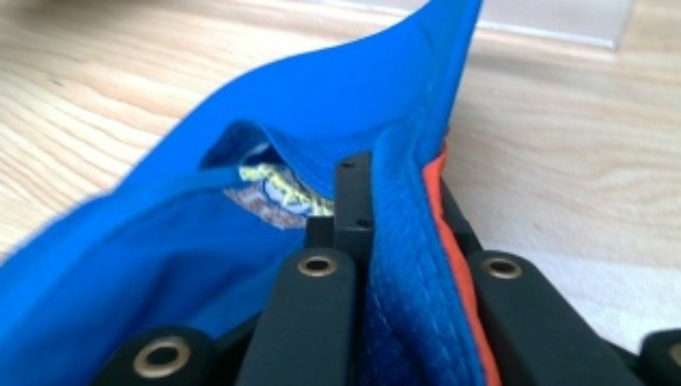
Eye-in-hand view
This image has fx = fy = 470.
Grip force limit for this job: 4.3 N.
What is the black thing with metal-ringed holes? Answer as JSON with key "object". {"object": "gripper"}
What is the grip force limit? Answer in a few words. 4.3 N
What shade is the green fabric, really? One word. Blue
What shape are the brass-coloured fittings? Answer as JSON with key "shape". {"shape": "round"}
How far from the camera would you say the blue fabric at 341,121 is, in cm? approximately 18.1 cm
